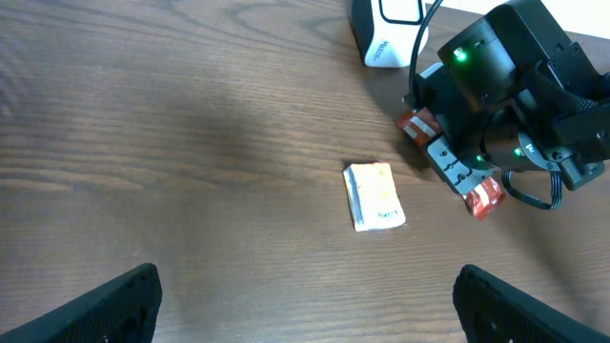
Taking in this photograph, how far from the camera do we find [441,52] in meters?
0.236

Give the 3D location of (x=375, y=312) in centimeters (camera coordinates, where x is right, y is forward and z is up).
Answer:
(7.1, 32.5, -14.8)

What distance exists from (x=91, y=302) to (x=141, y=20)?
0.407 m

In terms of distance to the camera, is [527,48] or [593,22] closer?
[527,48]

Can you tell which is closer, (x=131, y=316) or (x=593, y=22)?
(x=131, y=316)

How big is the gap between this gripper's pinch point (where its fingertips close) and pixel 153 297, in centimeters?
4.6

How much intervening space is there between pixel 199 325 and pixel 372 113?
32.3 centimetres

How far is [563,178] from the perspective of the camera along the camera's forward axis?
231 millimetres

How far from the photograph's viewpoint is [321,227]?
0.343m

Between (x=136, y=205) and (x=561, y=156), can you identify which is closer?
(x=561, y=156)

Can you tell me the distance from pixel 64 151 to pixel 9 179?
0.047m

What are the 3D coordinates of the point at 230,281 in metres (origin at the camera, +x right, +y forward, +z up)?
(-0.074, 0.296, -0.105)

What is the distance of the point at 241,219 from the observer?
321 millimetres

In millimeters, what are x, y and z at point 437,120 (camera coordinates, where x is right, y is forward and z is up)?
(134, 320, 54)

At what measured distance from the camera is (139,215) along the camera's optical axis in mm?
294

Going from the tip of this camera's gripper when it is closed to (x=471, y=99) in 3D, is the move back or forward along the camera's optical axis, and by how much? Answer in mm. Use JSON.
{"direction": "forward", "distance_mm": 143}

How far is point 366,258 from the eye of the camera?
0.344 metres

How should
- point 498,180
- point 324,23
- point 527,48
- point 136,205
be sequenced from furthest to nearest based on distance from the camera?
point 324,23, point 498,180, point 136,205, point 527,48

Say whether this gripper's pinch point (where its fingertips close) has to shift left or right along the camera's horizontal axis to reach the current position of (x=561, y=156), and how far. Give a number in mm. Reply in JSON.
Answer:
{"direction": "right", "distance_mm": 179}

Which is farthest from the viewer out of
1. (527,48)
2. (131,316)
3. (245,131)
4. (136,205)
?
(245,131)

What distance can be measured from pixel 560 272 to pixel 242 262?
1.401 feet

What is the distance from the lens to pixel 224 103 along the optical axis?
14.41 inches

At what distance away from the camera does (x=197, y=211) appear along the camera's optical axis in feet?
1.021

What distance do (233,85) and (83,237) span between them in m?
0.224

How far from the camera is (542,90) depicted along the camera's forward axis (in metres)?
0.206

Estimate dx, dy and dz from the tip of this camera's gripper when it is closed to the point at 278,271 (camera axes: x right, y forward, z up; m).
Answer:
(-0.028, 0.217, -0.066)

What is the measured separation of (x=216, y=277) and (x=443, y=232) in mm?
275
